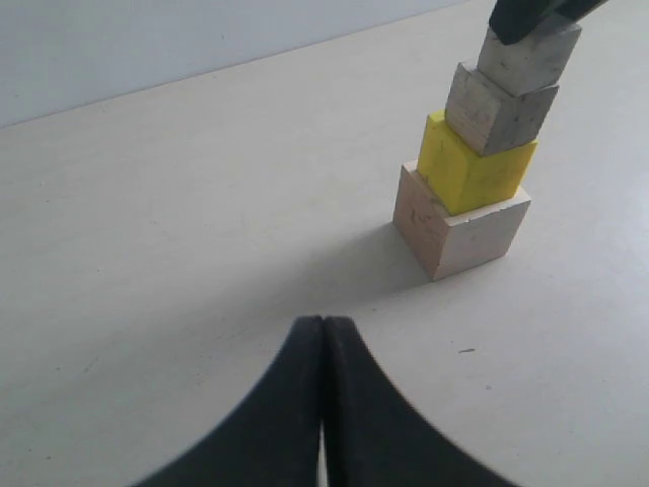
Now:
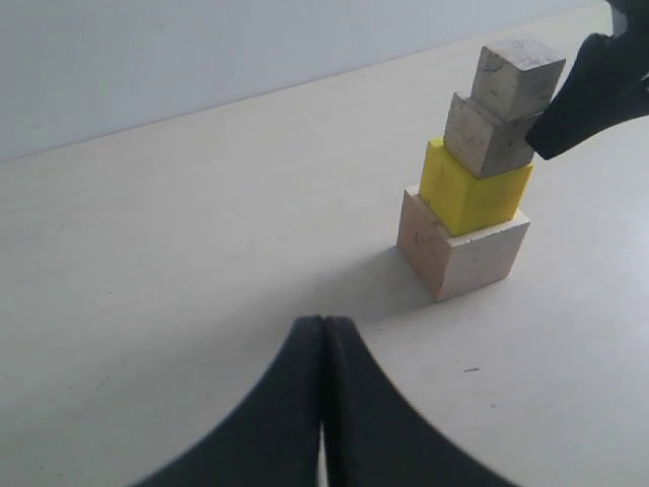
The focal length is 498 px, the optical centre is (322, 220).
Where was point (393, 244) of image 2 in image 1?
[390, 220]
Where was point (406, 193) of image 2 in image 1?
[403, 168]
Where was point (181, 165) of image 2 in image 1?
[168, 134]
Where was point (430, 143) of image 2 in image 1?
[430, 117]
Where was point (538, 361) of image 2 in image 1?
[535, 342]
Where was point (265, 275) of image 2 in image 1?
[256, 251]
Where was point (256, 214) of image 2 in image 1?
[247, 187]
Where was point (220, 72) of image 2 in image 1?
[209, 34]
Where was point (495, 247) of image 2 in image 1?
[495, 225]
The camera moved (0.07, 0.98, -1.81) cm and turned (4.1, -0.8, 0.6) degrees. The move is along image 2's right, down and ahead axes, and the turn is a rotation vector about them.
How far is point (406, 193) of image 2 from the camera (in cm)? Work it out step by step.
In image 1: (403, 168)
Lens distortion: small
Without the rotation = (403, 168) rotated by (-4.1, 0.8, -0.6) degrees = (409, 203)
Parallax in y = 203 - 193 = 10 px
Pixels from centre = 203 - 220 = -17 px
Depth = (focal length × move down - pixels from centre × move ahead) / parallax = (498 × 0.98 - (-17) × (-1.81)) / 10 = (488.04 - 30.77) / 10 = 457.27 / 10 = 45.7 cm
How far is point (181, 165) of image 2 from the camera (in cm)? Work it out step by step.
In image 1: (168, 134)
Lens distortion: small
Without the rotation = (168, 134) rotated by (-4.1, 0.8, -0.6) degrees = (176, 172)
Parallax in y = 172 - 165 = 7 px, too small to triangulate
Estimated depth ≈ 61.3 cm
